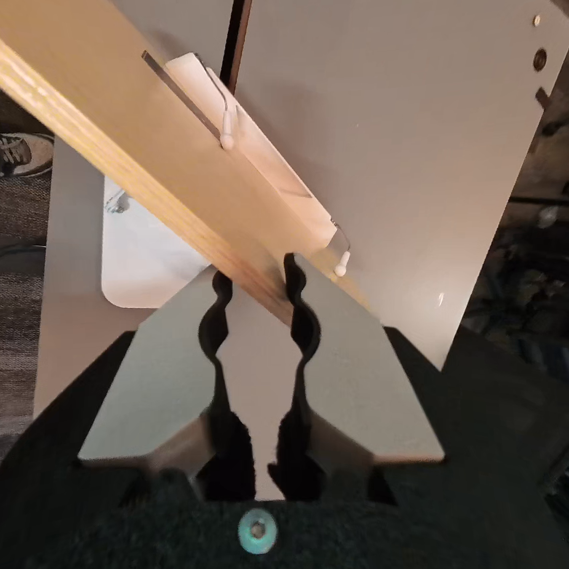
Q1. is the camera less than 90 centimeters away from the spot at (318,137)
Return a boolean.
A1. True

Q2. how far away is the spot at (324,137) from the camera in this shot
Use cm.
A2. Looks like 48.6 centimeters.

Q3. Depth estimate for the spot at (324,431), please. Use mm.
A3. 68 millimeters.

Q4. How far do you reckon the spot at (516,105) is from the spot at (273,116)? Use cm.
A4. About 47.6 centimeters, straight-line.

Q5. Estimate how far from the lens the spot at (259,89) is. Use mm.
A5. 427 millimeters, roughly.

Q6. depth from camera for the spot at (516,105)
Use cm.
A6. I'd estimate 63.9 centimeters.

